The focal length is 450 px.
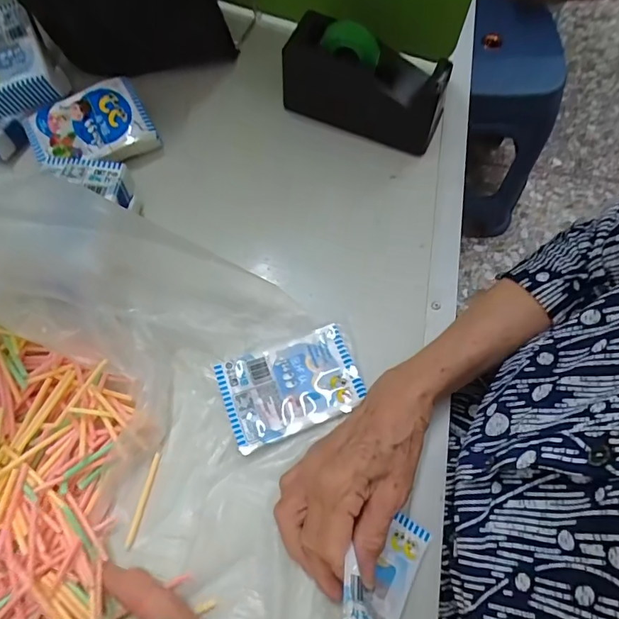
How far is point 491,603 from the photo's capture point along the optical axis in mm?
250

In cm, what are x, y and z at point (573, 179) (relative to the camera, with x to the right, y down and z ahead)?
(71.1, -35.1, 122.2)

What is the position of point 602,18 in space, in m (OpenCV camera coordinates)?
(0.954, -0.947, 1.479)

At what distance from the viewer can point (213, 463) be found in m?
0.34

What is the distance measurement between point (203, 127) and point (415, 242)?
0.909 feet

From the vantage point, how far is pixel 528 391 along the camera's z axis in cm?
29.1

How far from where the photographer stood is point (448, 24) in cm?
36.8

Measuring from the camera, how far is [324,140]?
46.5 centimetres

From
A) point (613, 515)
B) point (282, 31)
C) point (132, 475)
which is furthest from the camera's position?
point (282, 31)

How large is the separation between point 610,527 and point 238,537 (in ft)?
0.76

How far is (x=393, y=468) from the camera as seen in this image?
285 millimetres

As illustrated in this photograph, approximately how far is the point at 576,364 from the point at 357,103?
288mm

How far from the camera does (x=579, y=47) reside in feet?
4.90

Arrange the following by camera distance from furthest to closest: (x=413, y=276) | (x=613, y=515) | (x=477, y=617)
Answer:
(x=413, y=276), (x=477, y=617), (x=613, y=515)

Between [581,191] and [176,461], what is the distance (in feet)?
4.21

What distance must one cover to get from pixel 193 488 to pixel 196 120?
38.2cm

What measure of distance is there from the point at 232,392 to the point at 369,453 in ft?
0.40

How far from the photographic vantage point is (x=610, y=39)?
1465 mm

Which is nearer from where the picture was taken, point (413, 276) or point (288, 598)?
point (288, 598)

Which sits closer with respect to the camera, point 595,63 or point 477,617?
point 477,617

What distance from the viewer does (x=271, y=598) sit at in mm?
312

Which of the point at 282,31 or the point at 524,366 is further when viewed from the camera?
the point at 282,31

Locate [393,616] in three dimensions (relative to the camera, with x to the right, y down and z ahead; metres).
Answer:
(0.054, 0.197, 0.290)
